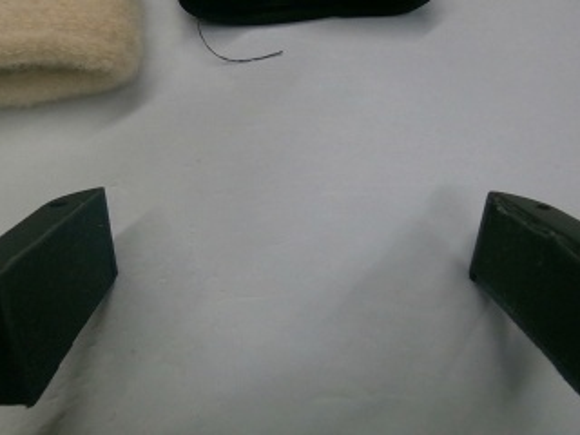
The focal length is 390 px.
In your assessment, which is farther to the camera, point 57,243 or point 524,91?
point 524,91

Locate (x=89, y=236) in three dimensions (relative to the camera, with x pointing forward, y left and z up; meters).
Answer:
(0.076, 0.040, -0.004)

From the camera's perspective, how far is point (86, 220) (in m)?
0.075

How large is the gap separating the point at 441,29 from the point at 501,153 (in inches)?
2.02

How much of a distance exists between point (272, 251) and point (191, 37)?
0.080 metres

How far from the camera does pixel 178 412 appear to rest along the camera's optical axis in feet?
0.276

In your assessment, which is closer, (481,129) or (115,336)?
(115,336)

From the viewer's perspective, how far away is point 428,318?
3.84 inches

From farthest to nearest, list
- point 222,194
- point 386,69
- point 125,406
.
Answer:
point 386,69 → point 222,194 → point 125,406

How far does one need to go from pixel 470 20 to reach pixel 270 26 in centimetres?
7.1

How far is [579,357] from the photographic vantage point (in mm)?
65

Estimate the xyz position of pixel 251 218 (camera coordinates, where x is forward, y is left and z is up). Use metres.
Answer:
(0.105, 0.011, 0.000)

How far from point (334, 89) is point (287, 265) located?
2.36 inches

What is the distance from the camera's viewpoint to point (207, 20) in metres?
0.133

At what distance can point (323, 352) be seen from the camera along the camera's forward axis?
92 millimetres

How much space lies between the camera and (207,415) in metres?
0.084

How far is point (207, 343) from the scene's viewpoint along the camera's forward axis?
0.091m
